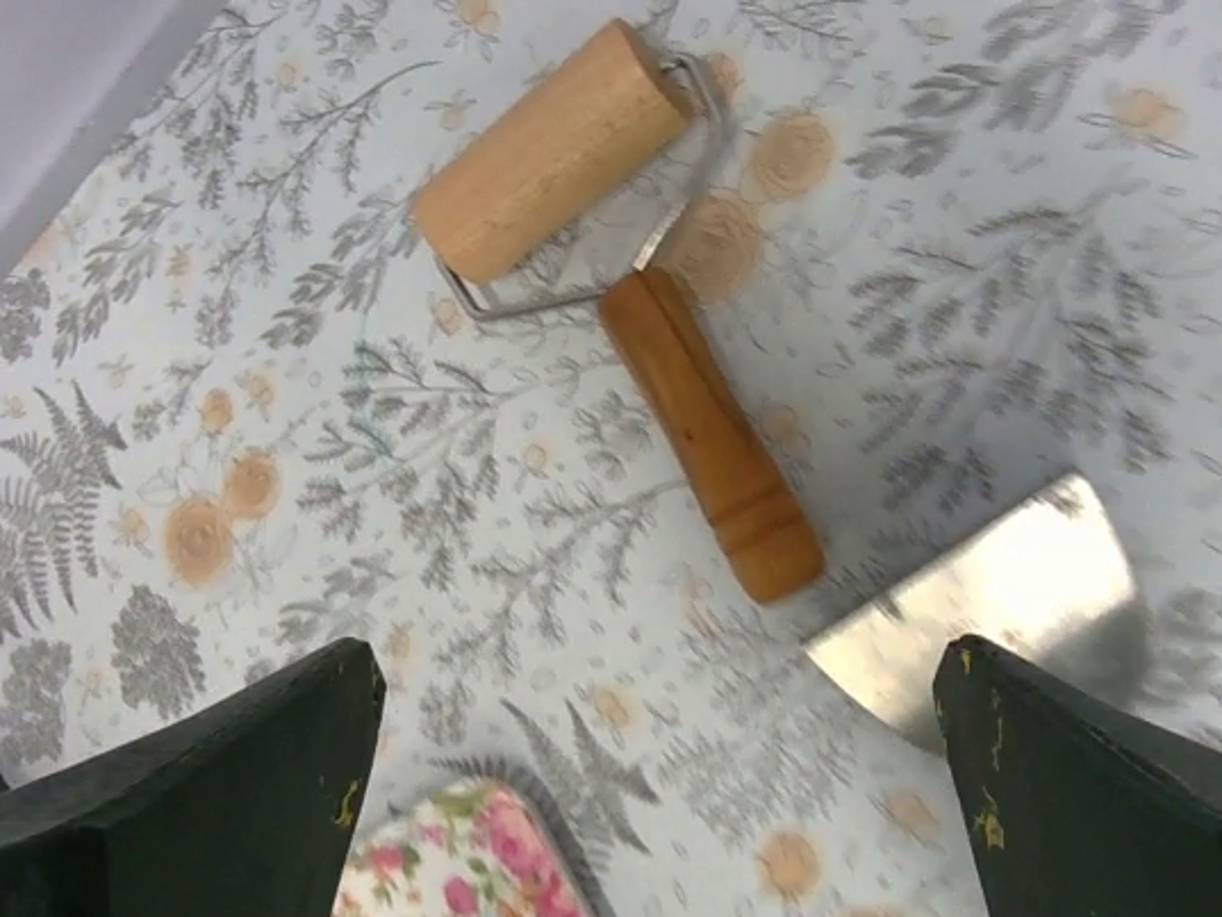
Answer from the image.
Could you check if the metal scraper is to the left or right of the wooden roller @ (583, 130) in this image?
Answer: Right
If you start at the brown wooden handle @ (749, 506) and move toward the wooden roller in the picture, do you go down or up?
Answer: Up
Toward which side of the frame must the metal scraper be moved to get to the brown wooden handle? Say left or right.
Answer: Left
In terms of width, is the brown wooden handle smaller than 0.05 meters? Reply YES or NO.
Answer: YES
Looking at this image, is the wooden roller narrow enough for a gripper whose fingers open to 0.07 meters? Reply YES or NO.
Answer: YES
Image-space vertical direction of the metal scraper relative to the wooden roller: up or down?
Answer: Down
